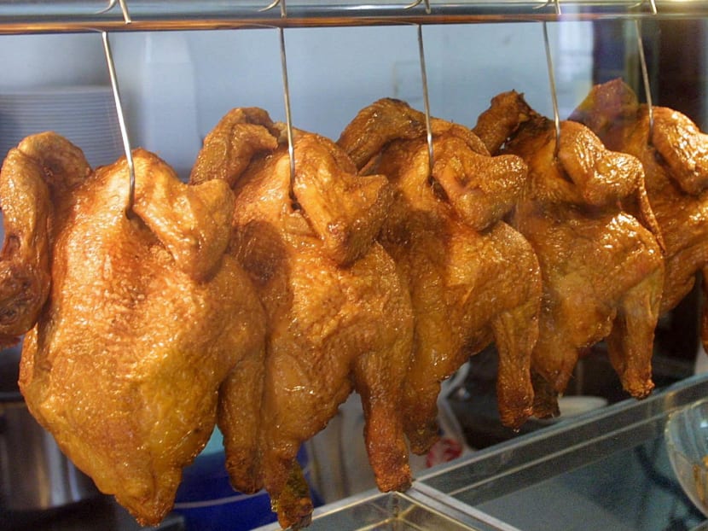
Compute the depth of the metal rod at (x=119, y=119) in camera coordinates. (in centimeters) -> I'd estimate 81.8 cm.
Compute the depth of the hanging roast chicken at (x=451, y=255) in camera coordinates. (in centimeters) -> I'd estimate 98.6 cm.
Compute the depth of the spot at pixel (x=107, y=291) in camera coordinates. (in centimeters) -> I'd estimate 83.4 cm.
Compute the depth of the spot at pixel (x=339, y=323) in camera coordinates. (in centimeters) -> I'd estimate 90.5 cm.
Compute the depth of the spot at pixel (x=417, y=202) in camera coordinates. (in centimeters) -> I'd estimate 100.3 cm.
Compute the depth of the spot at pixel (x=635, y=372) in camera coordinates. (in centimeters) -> I'd estimate 111.8 cm.
